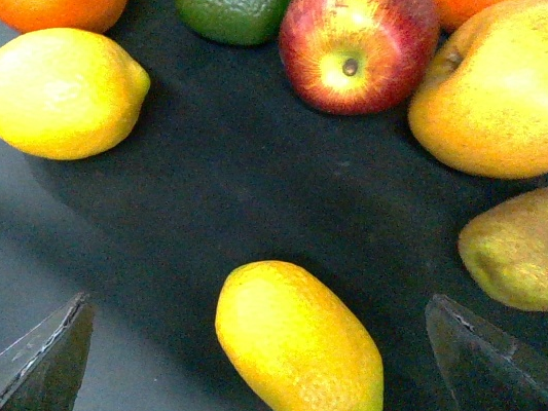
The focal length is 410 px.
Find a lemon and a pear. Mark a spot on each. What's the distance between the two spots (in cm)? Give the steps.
Lemon: at (300, 346), depth ~ 15.5 cm
Pear: at (511, 249), depth ~ 18.1 cm
Offset in the image plane ~ 10.5 cm
Depth offset = 18.1 - 15.5 = 2.6 cm
Distance = sqrt(offset in the image plane**2 + depth offset**2) = sqrt(10.5**2 + 2.6**2) = 10.8 cm
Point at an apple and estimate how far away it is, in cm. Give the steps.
Position in the image: (357, 36)
Edges: (279, 40), (437, 40)
Apparent size = 437 - 279 = 158 px
Real size ~ 7.8 cm
Distance = focal length * real size / apparent size = 410 * 7.8 / 158 = 20.2 cm
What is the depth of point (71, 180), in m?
0.233
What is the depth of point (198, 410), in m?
0.192
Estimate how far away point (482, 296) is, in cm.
21.1
